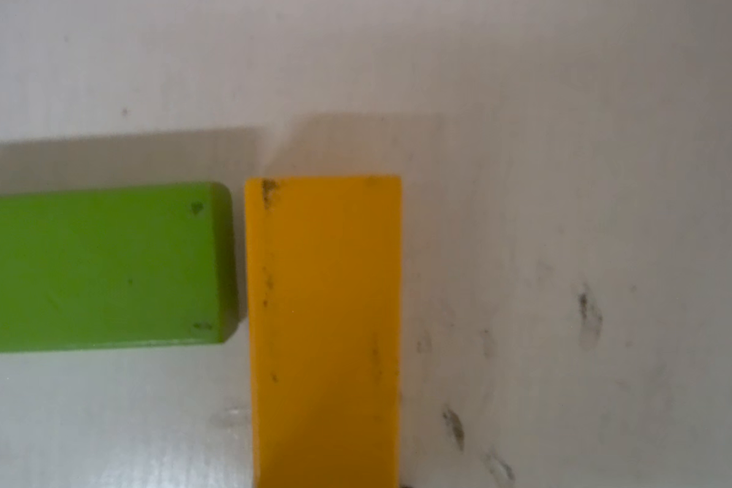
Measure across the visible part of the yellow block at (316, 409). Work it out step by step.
Actual span ≈ 2.7 cm
Opposite edges: (253, 409), (398, 409)
Apparent span = 398 - 253 = 145 px
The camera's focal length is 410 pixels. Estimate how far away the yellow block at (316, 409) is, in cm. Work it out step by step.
Distance = focal length * actual span / apparent span = 410 * 2.7 / 145 = 7.6 cm
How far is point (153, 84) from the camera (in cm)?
8.6
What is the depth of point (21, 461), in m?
0.097
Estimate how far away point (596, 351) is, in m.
0.093
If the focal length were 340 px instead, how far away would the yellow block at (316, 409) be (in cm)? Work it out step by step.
Distance = focal length * actual span / apparent span = 340 * 2.7 / 145 = 6.3 cm
